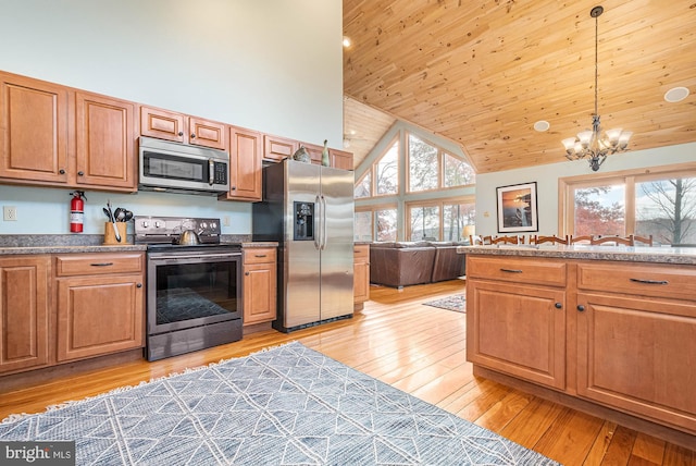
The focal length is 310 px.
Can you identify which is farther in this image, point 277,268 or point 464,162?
point 464,162

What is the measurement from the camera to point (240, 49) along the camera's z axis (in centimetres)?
347

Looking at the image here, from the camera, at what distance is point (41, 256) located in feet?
6.79

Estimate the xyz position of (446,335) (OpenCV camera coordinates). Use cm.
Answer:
(98, 102, 309)

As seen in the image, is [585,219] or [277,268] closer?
[277,268]

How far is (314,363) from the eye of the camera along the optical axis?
2414mm

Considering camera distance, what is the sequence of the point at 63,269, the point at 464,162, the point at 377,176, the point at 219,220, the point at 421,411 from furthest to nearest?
the point at 377,176, the point at 464,162, the point at 219,220, the point at 63,269, the point at 421,411

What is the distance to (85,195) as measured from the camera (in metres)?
2.60

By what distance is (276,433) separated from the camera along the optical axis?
1564mm

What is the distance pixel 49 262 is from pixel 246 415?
1702mm

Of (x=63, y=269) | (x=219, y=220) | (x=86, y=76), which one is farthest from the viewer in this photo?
(x=219, y=220)

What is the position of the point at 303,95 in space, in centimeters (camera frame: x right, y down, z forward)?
(-57, -176, 398)

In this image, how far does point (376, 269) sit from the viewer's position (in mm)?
5938

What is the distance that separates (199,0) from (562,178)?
6577mm

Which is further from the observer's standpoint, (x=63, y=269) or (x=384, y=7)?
(x=384, y=7)

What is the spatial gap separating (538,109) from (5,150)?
22.3ft

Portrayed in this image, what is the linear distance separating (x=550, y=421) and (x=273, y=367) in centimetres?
178

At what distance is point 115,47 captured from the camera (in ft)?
8.91

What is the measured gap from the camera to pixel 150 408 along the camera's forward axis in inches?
69.4

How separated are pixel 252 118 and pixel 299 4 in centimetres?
171

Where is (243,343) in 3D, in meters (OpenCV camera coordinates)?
(-0.98, 1.03, 2.89)

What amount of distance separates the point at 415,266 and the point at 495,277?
12.3 feet

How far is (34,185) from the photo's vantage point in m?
2.33
